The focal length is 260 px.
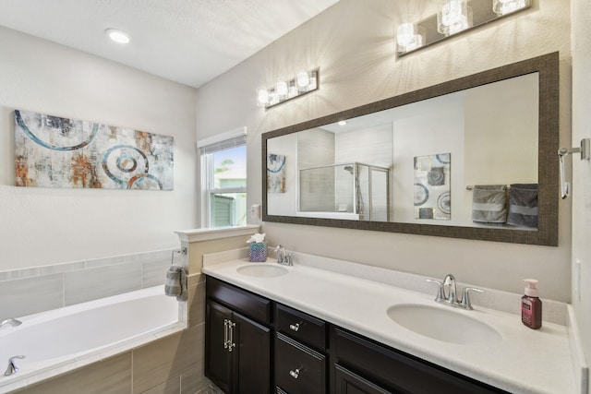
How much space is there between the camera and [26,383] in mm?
1258

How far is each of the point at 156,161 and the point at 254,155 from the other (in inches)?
45.2

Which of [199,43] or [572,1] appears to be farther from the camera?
[199,43]

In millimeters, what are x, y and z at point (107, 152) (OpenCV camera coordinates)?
(-1745, -411, 2404)

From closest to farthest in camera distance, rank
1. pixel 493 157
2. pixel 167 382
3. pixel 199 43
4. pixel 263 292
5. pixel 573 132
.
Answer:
pixel 573 132
pixel 493 157
pixel 263 292
pixel 167 382
pixel 199 43

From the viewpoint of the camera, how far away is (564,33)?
102 cm

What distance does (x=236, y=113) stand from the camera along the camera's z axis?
2547mm

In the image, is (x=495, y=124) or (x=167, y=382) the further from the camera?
(x=167, y=382)

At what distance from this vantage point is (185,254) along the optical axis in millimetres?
1841

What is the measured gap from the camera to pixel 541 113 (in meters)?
1.05

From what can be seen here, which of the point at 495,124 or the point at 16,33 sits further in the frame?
the point at 16,33

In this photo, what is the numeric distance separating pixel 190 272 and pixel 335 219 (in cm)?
108

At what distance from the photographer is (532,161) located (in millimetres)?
1062

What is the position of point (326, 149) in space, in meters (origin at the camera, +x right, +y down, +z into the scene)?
(0.22, -0.33, 1.84)

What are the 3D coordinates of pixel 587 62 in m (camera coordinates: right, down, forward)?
(0.79, -0.37, 0.70)

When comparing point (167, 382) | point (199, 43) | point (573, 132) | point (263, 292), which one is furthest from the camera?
point (199, 43)

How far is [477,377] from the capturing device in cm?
75

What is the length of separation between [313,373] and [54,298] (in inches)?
87.4

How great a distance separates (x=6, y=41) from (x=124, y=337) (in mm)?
2484

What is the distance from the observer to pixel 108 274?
93.2 inches

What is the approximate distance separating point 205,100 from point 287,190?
5.44ft

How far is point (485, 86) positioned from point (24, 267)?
10.6 ft

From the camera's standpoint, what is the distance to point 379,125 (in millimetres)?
1555
